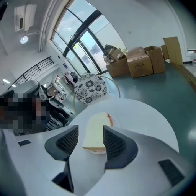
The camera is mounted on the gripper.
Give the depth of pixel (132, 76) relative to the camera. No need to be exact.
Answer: The depth is 1.43 metres.
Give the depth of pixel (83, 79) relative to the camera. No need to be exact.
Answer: The depth is 0.68 metres.
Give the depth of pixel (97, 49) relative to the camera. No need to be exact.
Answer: The depth is 2.34 metres.
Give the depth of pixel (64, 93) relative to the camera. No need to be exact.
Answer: The depth is 6.03 metres.
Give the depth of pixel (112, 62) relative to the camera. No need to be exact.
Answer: The depth is 1.80 metres.
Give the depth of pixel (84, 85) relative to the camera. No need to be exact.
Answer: The depth is 0.69 metres.
